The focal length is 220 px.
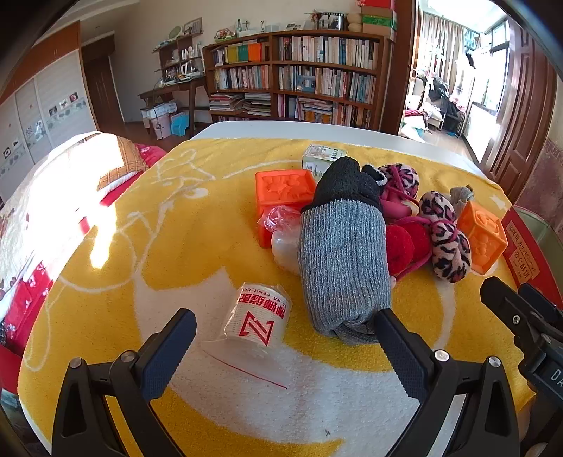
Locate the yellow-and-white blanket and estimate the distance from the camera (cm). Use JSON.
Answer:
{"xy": [176, 225], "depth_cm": 22.2}

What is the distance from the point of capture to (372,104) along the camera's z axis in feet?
3.57

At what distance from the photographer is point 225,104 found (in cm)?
165.6

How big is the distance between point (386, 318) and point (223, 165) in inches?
12.63

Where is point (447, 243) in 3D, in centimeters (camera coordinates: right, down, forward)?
(14.1, -0.3, 15.0)

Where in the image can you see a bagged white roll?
[259, 320]

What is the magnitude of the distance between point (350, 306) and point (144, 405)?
0.334ft

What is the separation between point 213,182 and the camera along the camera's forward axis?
282 mm

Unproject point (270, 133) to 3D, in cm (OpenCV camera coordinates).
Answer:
(-3.4, -25.8, 43.9)

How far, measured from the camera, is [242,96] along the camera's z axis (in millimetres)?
1586

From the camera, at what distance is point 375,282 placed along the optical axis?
11.1 cm

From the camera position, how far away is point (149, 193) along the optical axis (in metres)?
0.27

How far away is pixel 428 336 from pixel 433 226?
9.7 cm

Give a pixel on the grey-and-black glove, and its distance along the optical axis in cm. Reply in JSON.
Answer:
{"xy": [343, 260], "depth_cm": 11.8}

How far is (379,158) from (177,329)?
15.82 inches

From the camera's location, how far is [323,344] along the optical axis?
13.9 centimetres

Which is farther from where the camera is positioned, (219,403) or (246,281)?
(246,281)

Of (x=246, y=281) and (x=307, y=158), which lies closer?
(x=246, y=281)

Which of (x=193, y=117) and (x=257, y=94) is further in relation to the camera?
(x=193, y=117)

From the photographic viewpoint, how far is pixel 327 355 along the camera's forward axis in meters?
0.13
